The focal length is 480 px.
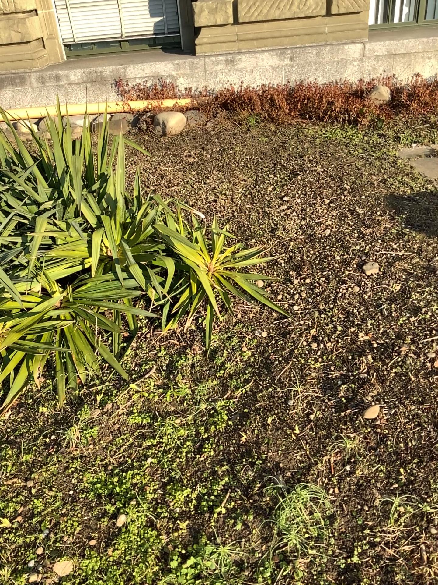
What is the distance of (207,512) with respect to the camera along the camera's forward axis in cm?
143

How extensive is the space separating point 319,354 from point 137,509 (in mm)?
895

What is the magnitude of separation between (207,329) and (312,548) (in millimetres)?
992

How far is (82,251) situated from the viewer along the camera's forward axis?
217 centimetres

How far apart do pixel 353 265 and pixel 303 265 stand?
0.25 metres

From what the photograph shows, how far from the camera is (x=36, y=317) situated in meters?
2.05

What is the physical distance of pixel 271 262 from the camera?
100 inches

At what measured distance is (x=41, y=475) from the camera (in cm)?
159

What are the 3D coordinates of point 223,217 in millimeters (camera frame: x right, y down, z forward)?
(35, -435, 3049)

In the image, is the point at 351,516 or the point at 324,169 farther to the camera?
the point at 324,169

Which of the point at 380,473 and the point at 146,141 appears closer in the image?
the point at 380,473

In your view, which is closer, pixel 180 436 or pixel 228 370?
pixel 180 436

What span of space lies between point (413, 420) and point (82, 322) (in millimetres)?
1363

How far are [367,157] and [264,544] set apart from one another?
3.31 metres

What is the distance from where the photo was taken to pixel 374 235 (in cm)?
274

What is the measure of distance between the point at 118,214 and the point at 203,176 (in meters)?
1.62

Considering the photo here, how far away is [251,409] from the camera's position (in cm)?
173

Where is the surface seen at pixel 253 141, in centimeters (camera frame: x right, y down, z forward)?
(33, -133, 447)

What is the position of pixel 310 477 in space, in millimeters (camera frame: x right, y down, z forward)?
(282, 585, 1478)

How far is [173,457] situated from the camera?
1.61 m

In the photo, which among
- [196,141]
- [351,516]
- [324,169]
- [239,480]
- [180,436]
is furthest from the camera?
[196,141]

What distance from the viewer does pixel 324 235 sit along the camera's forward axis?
2777 millimetres

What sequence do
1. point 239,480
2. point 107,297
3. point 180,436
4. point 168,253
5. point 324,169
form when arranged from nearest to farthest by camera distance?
point 239,480, point 180,436, point 107,297, point 168,253, point 324,169
